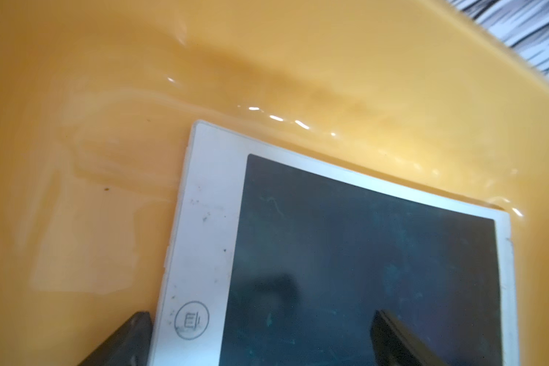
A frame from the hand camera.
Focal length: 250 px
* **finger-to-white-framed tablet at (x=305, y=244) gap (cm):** 4
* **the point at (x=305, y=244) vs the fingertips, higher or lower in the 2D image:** higher
